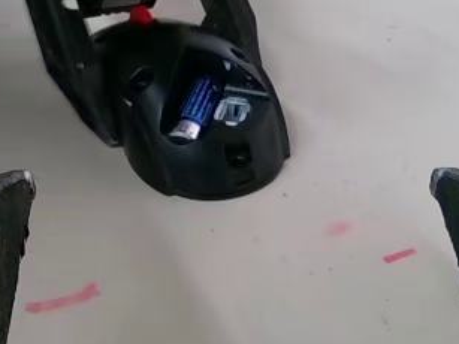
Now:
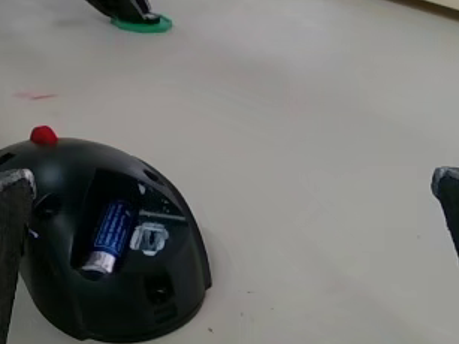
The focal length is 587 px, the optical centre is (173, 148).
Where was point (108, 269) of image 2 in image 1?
[193, 136]
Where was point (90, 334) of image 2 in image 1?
[176, 191]
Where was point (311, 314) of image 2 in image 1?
[384, 187]
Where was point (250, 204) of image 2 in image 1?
[336, 91]
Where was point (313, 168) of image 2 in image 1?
[406, 60]
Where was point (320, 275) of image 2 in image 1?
[398, 155]
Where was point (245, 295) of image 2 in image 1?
[322, 168]
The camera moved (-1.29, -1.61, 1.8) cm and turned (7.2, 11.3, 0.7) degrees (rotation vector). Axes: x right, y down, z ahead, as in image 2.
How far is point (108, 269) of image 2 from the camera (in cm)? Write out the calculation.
Match in image 1: (193, 136)
Lens distortion: small
Without the rotation = (193, 136) rotated by (-7.2, -11.3, -0.7) degrees = (76, 211)
Shift in y = 211 - 269 = -58 px
Pixels from centre = 211 - 148 = 63 px
Depth = (focal length * move down - pixels from centre * move ahead) / shift = (587 * (-1.61) - 63 * 1.8) / (-58) = (-945.07 - 113.4) / (-58) = -1058.47 / (-58) = 18.2 cm
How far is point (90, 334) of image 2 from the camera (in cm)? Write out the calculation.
Match in image 1: (176, 191)
Lens distortion: small
Without the rotation = (176, 191) rotated by (-7.2, -11.3, -0.7) degrees = (59, 269)
Shift in y = 269 - 334 = -65 px
Pixels from centre = 269 - 148 = 121 px
Depth = (focal length * move down - pixels from centre * move ahead) / shift = (587 * (-1.61) - 121 * 1.8) / (-65) = (-945.07 - 217.8) / (-65) = -1162.87 / (-65) = 17.9 cm
